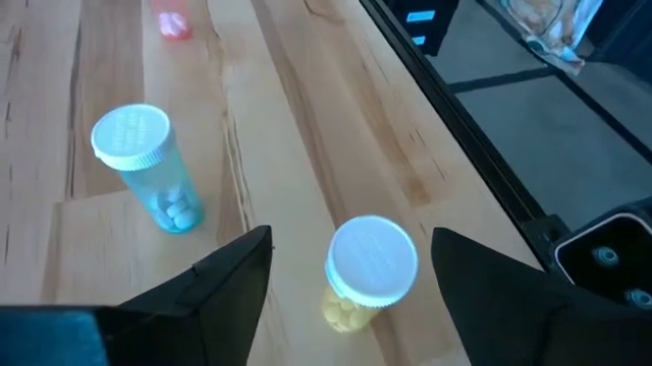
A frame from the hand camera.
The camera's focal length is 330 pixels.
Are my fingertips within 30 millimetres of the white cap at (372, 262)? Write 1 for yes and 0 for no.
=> 1
